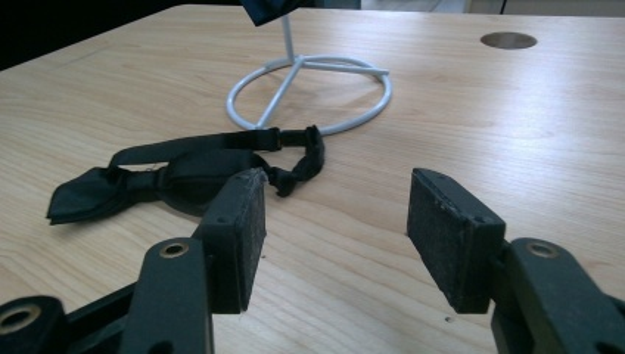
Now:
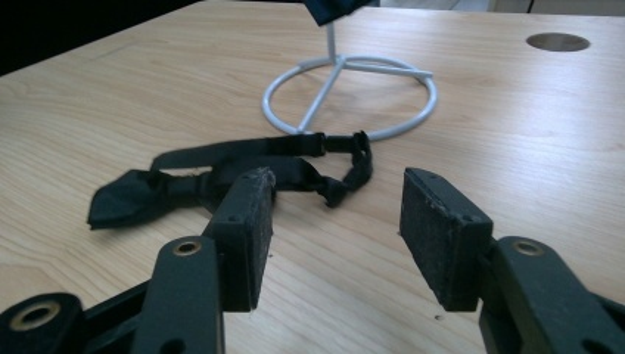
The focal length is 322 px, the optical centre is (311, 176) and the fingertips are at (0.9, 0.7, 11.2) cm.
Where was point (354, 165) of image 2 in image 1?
[304, 156]
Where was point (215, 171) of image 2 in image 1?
[171, 166]
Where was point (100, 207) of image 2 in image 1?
[60, 203]
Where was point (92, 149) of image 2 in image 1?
[58, 150]
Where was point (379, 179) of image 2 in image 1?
[330, 169]
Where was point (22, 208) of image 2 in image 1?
out of view
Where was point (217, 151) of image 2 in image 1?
[174, 147]
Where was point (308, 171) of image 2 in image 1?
[259, 163]
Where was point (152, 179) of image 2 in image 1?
[111, 175]
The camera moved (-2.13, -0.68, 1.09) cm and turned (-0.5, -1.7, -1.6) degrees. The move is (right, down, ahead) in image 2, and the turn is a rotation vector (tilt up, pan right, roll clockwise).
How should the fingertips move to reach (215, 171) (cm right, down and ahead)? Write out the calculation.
Match in image 1: (171, 166)
Lens distortion: small
With the camera's turn undone = (171, 166) rotated by (0.5, 1.7, 1.6) degrees = (183, 160)
Parallax in x = 183 − 215 = -32 px
Pixels from centre = 183 − 311 = -128 px
Depth = (focal length × move right − pixels from centre × move ahead) / parallax = (322 × (-2.13) − (-128) × 1.09) / (-32) = (-685.86 − (-139.52)) / (-32) = -546.34 / (-32) = 17.1 cm
Right of the camera = (x − centre x) × depth / focal length = (215 − 311) × 17.1 / 322 = -5.1 cm
Down from the camera = (y − centre y) × depth / focal length = (171 − 176) × 17.1 / 322 = -0.3 cm
Offset = (right, down, depth) − fingertips = (-5.1, -0.3, 17.1) − (0.9, 0.7, 11.2) = (-6.0, -1.0, 5.9) cm
Would closing now pinch that exact spot? no
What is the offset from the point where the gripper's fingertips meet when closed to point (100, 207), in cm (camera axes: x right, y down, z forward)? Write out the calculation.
Match in image 1: (60, 203)
Lens distortion: small
With the camera's turn undone = (60, 203) rotated by (0.5, 1.7, 1.6) degrees = (75, 193)
Parallax in x = 75 − 100 = -25 px
Pixels from centre = 75 − 311 = -236 px
Depth = (focal length × move right − pixels from centre × move ahead) / parallax = (322 × (-2.13) − (-236) × 1.09) / (-25) = (-685.86 − (-257.24)) / (-25) = -428.62 / (-25) = 17.1 cm
Right of the camera = (x − centre x) × depth / focal length = (100 − 311) × 17.1 / 322 = -11.2 cm
Down from the camera = (y − centre y) × depth / focal length = (207 − 176) × 17.1 / 322 = 1.6 cm
Offset = (right, down, depth) − fingertips = (-11.2, 1.6, 17.1) − (0.9, 0.7, 11.2) = (-12.1, 0.9, 5.9) cm
Would closing now pinch that exact spot? no
